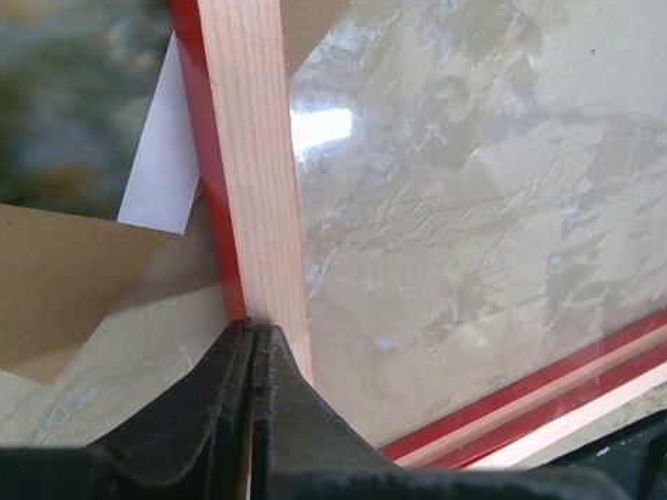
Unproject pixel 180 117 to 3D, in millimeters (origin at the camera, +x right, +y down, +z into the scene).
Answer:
(-34, -30, 133)

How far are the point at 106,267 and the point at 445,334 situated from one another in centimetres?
12.7

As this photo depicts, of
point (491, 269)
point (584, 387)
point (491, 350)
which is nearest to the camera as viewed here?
point (491, 269)

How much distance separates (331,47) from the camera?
14.8cm

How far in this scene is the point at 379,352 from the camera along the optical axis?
210mm

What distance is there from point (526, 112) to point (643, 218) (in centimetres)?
9.3

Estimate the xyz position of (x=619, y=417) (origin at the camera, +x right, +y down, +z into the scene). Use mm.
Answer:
(147, 86, 326)

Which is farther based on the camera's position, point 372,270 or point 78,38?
point 372,270

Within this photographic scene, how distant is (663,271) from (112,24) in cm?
25.6

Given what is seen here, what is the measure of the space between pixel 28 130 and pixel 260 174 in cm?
4.9

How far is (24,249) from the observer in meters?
0.130

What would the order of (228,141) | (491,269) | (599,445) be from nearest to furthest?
(228,141)
(491,269)
(599,445)

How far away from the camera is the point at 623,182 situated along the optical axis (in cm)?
23.4

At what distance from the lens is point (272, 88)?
126 mm

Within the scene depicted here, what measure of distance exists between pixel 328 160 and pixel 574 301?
0.143 m

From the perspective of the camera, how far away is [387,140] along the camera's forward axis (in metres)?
0.170

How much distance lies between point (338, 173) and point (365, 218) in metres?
0.019

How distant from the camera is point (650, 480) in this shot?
0.383 meters

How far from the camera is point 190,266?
15.5 centimetres

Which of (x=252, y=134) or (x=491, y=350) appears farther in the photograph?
(x=491, y=350)

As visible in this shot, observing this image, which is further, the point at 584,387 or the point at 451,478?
the point at 584,387

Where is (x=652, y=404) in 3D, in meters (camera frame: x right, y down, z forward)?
(0.170, 0.083, 0.339)

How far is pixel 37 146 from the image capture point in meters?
0.120
